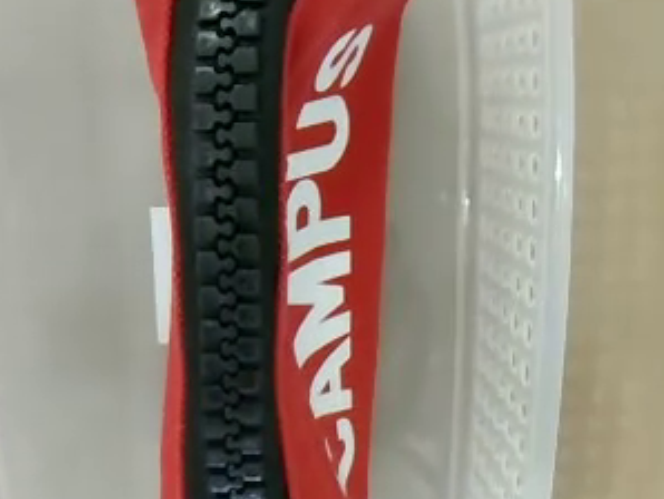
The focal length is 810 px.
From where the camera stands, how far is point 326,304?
21.5 cm

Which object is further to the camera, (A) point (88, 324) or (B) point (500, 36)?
(A) point (88, 324)

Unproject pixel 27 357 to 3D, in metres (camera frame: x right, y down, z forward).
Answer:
(-0.114, 0.039, 0.287)

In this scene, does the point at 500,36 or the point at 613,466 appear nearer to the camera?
the point at 500,36

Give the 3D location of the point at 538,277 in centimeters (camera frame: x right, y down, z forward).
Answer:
(5.9, 0.7, 22.5)

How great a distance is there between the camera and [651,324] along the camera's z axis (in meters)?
0.299

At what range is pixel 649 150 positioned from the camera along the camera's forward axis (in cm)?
28.7

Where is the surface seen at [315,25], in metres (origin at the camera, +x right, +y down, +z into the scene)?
(-0.003, -0.053, 0.185)

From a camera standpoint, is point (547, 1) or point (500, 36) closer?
point (547, 1)

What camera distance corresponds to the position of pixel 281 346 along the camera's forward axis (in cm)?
18.7

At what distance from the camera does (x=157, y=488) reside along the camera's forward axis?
29.9 centimetres

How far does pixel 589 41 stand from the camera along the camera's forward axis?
27.8cm

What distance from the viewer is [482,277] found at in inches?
10.86

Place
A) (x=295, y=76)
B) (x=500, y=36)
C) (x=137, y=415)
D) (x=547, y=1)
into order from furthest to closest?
(x=137, y=415)
(x=500, y=36)
(x=547, y=1)
(x=295, y=76)

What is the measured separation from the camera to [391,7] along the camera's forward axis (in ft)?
0.697

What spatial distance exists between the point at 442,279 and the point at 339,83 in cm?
10.8

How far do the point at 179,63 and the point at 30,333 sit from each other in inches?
6.10

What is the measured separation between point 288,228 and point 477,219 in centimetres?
10.4

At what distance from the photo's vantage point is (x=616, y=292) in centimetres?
29.6

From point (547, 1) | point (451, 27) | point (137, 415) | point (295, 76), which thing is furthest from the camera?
point (137, 415)

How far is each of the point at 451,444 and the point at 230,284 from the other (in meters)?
0.154

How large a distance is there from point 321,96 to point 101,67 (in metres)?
0.109

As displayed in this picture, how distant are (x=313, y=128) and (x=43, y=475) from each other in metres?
0.189
